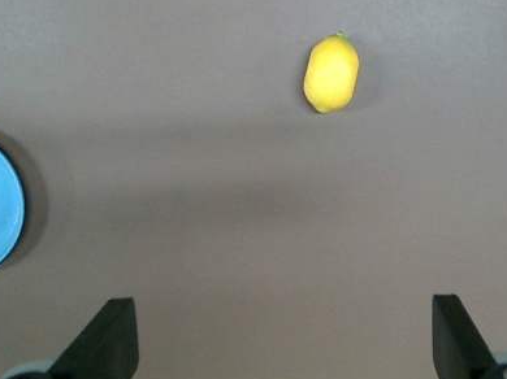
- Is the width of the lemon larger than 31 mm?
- Yes.
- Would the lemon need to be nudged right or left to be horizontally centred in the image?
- Left.
